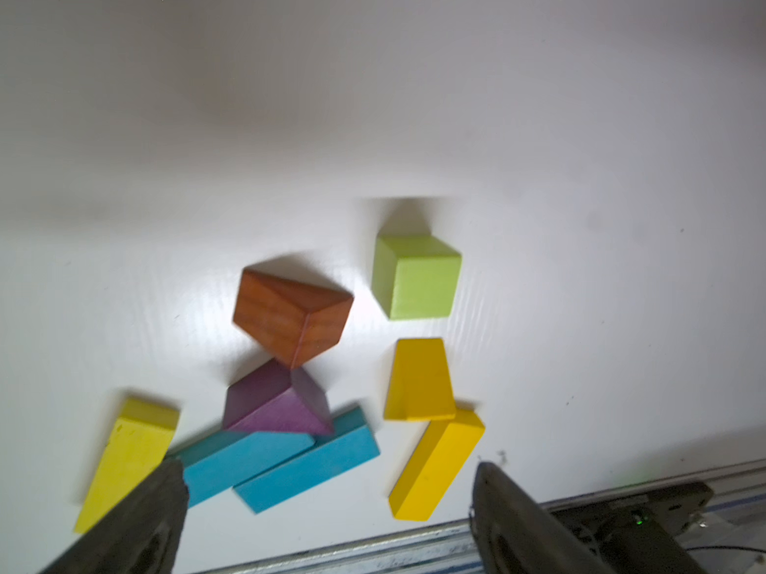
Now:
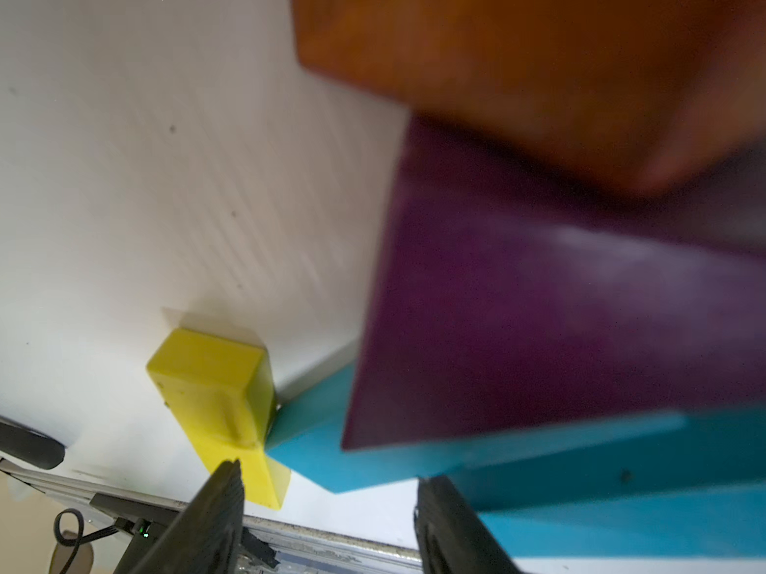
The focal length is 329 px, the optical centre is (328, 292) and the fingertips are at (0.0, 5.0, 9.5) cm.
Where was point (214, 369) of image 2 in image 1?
[157, 420]
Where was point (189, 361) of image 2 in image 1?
[142, 414]
